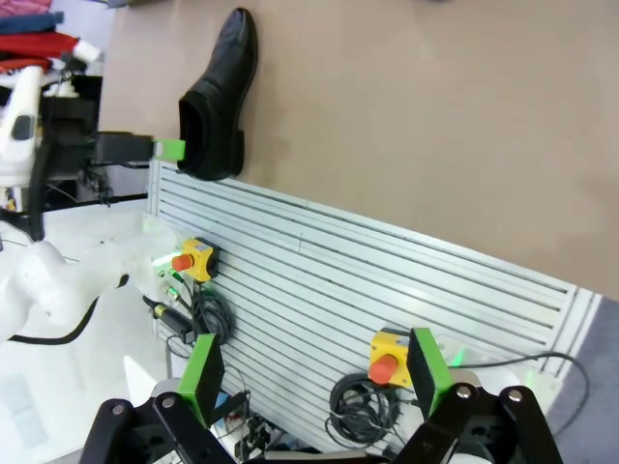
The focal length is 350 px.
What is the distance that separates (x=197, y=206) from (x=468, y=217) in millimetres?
640

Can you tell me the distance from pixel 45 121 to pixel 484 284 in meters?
0.604

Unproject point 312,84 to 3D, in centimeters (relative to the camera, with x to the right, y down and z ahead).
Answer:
(0.6, -20.5, 43.9)

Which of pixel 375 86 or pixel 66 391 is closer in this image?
pixel 375 86

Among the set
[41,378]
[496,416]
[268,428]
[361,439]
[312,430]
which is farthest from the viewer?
[41,378]

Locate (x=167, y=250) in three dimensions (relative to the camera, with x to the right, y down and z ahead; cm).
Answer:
(-35.0, 3.1, 82.8)

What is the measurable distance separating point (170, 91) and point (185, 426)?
658 millimetres

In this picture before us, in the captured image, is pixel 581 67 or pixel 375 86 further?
pixel 375 86

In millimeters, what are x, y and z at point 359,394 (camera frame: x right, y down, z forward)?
(97, 298, 620)

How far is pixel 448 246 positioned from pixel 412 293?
0.102 metres

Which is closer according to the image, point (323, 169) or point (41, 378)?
point (323, 169)

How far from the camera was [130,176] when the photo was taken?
232.0 centimetres

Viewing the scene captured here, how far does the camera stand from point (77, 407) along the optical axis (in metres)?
1.163

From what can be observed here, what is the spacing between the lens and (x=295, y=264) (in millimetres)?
688

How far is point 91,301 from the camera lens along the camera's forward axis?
669 mm

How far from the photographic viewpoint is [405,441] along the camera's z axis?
59.8 cm

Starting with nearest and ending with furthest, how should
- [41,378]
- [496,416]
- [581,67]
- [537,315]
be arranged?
[496,416], [581,67], [537,315], [41,378]

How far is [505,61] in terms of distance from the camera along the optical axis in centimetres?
30.5

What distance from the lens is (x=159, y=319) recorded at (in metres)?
0.970

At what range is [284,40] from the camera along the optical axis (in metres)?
0.447

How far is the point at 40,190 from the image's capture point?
0.925 feet

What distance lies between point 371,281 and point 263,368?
377mm

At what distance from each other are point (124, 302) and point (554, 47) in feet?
5.075
